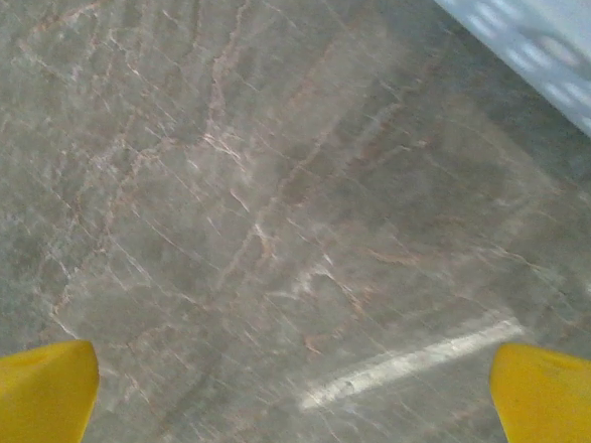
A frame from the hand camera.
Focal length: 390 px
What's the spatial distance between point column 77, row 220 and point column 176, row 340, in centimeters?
Estimated: 7.9 centimetres.
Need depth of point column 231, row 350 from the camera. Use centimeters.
19.6 centimetres from the camera.
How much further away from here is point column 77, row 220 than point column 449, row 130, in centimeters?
That's about 5.6 centimetres.
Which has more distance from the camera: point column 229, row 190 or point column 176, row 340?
Point column 176, row 340 is farther.
